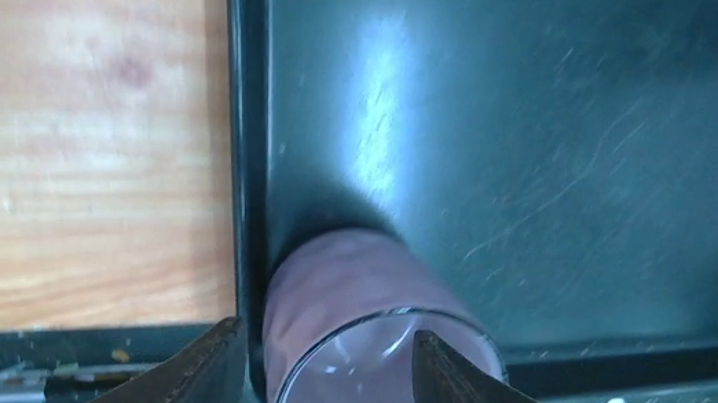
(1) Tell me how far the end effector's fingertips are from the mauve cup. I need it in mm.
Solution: 36 mm
